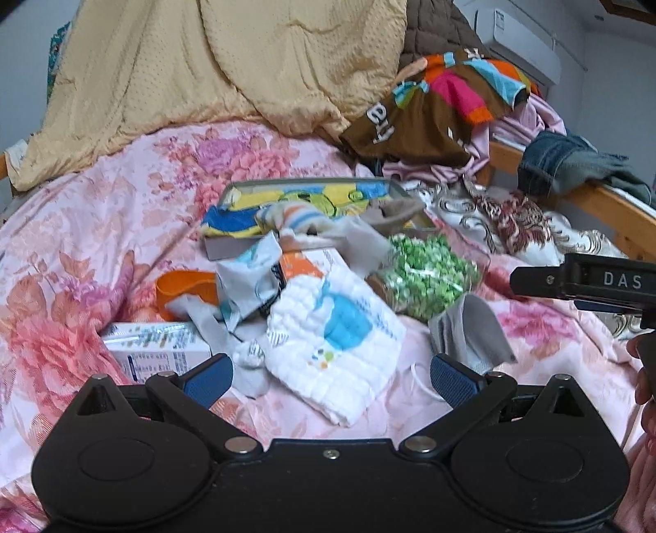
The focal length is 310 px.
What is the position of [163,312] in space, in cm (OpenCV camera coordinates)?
(-17.9, 3.2, 29.1)

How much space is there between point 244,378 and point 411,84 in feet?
2.644

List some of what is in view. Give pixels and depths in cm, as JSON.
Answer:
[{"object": "white cloth", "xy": [336, 349], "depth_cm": 26.8}]

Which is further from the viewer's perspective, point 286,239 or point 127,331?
point 286,239

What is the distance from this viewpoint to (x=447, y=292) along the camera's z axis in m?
0.342

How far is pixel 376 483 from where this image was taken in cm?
4.9

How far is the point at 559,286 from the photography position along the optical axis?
5.29 inches

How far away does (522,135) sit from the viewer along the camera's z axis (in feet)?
1.876

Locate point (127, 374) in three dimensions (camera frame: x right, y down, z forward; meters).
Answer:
(-0.176, 0.079, 0.213)

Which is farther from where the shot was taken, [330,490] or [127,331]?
[127,331]

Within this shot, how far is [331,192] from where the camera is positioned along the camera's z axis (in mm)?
633

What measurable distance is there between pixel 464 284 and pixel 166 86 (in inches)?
34.57

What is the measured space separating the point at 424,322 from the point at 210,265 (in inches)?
12.15

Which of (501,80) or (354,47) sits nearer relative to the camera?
(501,80)

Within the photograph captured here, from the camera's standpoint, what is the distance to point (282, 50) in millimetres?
799

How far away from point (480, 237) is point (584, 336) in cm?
24.8

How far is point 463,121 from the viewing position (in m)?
0.578

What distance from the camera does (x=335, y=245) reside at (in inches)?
15.77
